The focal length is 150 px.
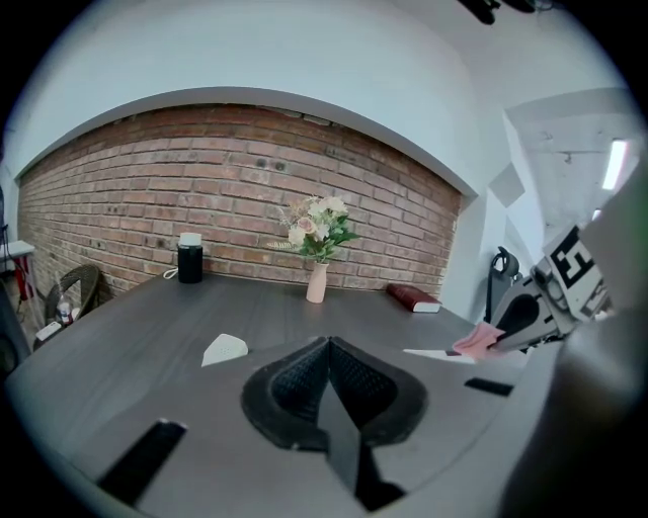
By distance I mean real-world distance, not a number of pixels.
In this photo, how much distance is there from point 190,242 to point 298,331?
0.416 meters

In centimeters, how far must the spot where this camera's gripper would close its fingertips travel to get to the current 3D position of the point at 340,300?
43.0

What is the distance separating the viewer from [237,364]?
60 millimetres

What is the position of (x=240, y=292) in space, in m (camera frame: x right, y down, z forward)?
(-0.265, 0.101, 0.429)

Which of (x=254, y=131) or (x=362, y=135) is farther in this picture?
(x=362, y=135)

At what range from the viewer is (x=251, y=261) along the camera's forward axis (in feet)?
1.798

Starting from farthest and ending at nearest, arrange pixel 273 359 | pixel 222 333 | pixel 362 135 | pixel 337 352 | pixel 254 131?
1. pixel 362 135
2. pixel 254 131
3. pixel 222 333
4. pixel 337 352
5. pixel 273 359

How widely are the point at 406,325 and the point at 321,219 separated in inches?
15.94

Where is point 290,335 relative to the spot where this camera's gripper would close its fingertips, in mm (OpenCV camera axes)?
(-85, 107, 191)

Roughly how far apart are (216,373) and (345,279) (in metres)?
0.630

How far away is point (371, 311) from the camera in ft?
1.603

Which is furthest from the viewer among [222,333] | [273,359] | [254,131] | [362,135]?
[362,135]

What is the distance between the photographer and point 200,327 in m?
0.243

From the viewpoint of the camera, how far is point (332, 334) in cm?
33.1

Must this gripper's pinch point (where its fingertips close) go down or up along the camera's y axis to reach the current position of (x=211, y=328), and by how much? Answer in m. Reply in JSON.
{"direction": "down", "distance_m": 0.086}

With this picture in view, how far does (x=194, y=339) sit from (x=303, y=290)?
0.379 meters

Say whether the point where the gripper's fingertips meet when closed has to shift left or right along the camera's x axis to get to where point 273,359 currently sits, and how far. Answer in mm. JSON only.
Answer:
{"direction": "left", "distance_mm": 35}

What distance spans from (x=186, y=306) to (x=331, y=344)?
397 millimetres

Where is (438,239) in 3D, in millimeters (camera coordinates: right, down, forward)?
(664, -125, 771)

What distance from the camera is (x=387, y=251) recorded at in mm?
691

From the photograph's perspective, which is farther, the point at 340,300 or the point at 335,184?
the point at 335,184

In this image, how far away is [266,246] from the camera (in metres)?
0.553

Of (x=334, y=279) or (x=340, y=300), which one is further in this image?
(x=334, y=279)

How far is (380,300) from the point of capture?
59.0 centimetres

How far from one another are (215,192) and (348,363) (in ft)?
2.138

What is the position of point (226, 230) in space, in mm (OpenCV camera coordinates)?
(-371, -113, 502)

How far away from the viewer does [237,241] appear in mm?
521
